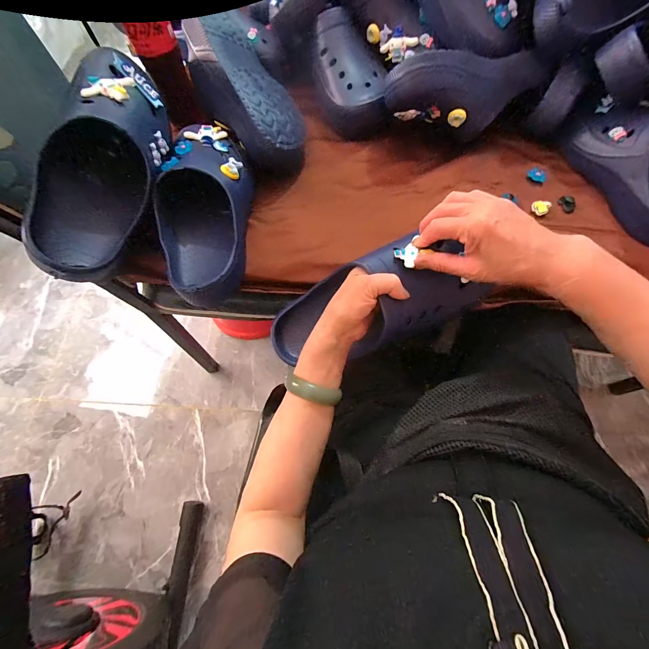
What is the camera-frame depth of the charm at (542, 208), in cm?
43.1
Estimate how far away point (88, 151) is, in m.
0.331
